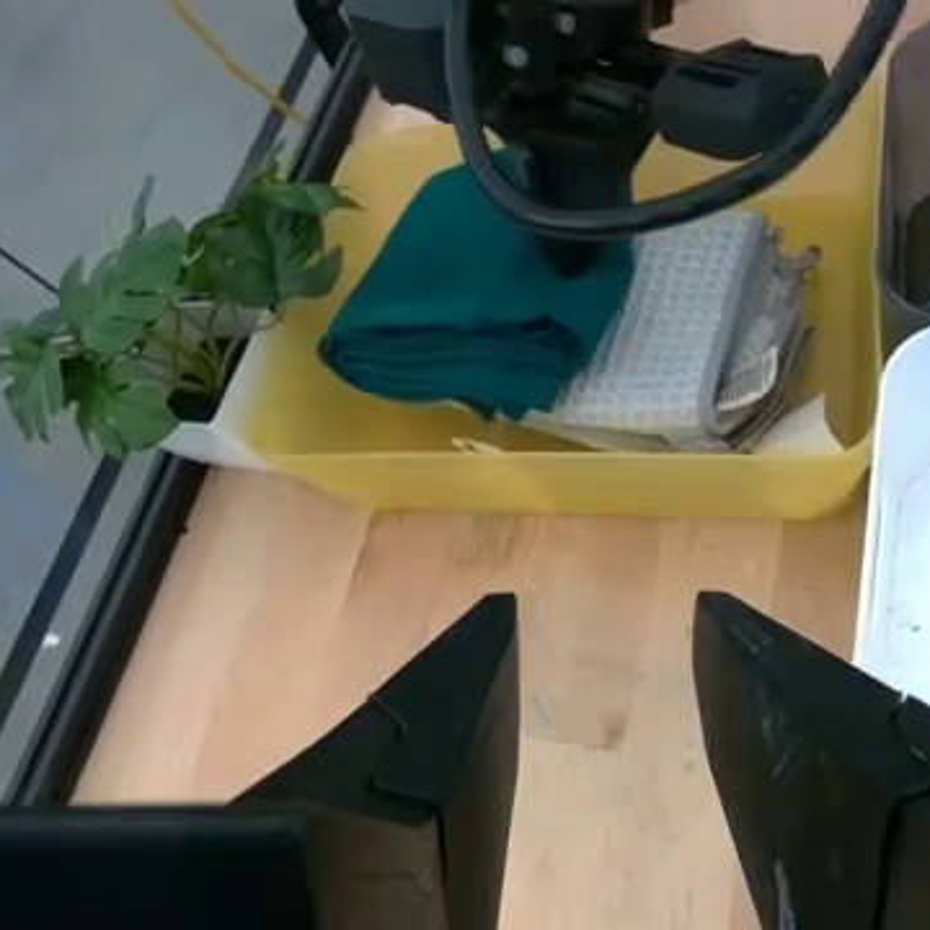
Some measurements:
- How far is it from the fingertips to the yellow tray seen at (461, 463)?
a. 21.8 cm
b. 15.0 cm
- a. 21.8 cm
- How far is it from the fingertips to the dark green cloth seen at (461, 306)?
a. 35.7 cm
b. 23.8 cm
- b. 23.8 cm
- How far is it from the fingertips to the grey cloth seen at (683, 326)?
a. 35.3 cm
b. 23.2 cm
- b. 23.2 cm
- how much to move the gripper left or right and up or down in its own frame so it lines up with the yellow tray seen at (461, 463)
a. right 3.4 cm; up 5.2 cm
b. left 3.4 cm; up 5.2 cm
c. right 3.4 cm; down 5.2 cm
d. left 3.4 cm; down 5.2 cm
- d. left 3.4 cm; down 5.2 cm
